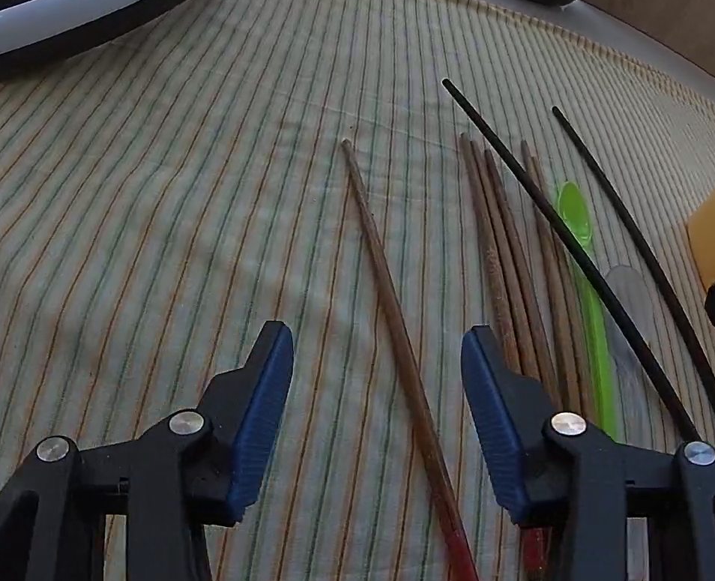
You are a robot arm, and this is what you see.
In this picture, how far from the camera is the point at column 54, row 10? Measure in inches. 6.2 inches
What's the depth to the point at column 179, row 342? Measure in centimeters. 15.3 centimeters
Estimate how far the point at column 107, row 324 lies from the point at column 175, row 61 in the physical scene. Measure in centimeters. 15.2 centimeters
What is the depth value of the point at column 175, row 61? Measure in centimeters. 21.5 centimeters
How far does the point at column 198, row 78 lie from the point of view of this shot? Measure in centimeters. 21.4 centimeters
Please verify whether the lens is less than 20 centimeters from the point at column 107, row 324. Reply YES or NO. YES
